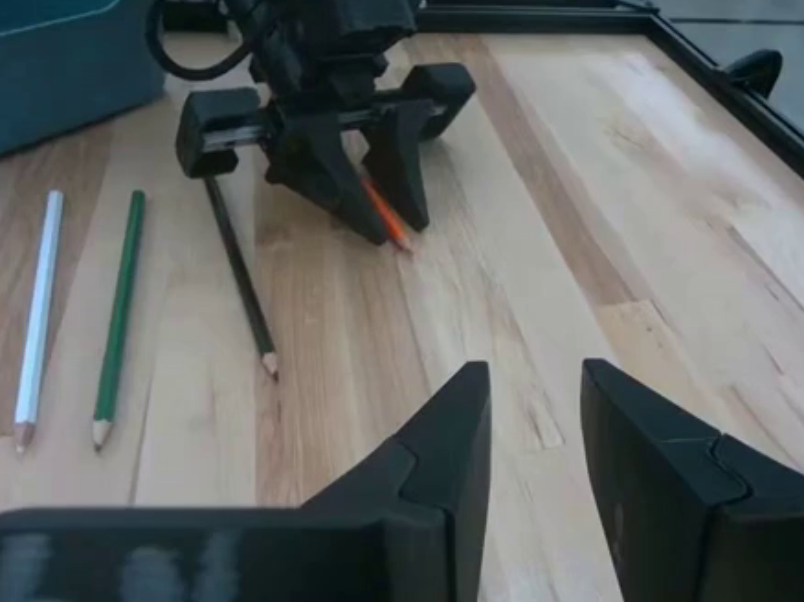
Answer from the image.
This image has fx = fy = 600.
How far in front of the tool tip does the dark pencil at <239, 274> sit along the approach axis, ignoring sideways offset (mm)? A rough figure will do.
200 millimetres

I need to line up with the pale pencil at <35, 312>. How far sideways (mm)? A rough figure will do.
Left by 222 millimetres

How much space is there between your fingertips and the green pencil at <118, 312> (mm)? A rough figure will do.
255 millimetres

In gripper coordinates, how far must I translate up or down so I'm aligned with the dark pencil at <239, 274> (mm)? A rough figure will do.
Down by 53 millimetres

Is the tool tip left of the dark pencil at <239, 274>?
No

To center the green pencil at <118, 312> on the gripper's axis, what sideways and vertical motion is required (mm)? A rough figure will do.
Left by 185 millimetres / down by 60 millimetres

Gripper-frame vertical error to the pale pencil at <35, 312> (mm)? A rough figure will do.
Down by 58 millimetres

